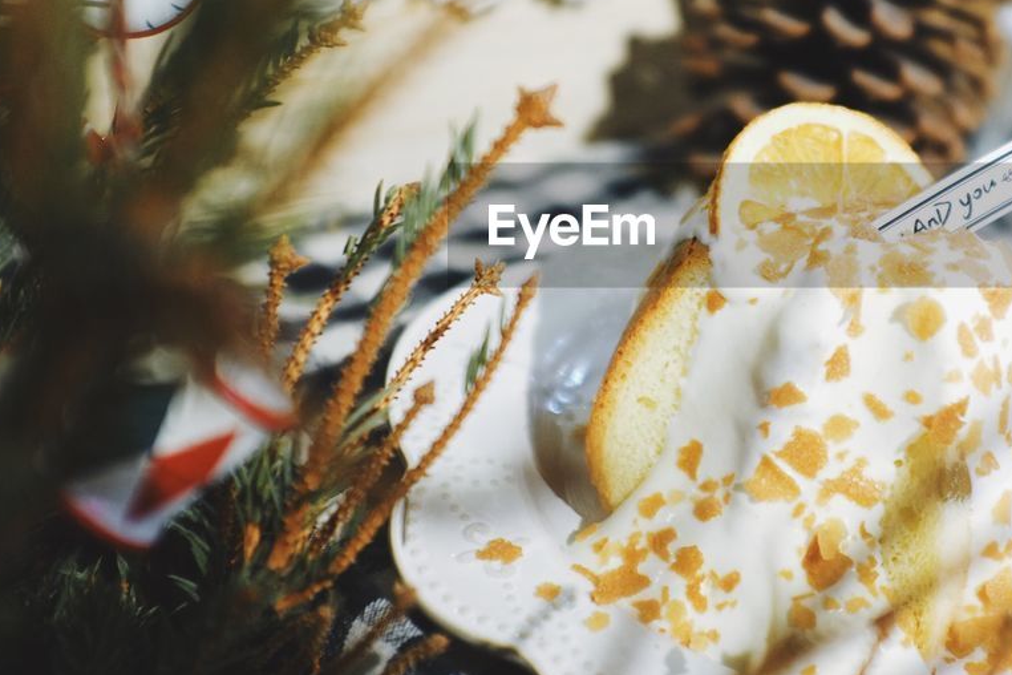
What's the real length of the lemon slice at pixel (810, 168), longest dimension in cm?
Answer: 5.2
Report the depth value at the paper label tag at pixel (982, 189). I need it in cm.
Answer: 40.0
